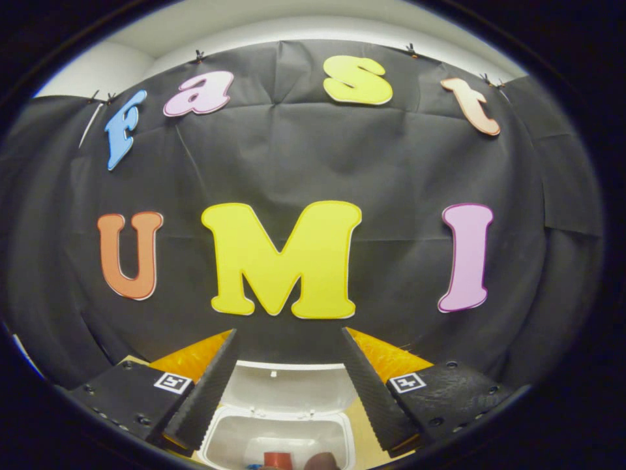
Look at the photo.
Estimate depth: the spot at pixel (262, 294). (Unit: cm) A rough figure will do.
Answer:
I'd estimate 44 cm.
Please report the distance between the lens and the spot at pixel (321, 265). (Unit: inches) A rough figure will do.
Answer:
Close to 17 in.
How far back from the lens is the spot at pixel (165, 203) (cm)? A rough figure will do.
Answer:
Around 43 cm.
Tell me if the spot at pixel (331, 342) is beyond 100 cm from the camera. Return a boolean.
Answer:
false
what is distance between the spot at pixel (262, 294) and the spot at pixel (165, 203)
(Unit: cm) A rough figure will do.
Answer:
36 cm
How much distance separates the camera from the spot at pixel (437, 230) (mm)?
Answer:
I'd estimate 424 mm.
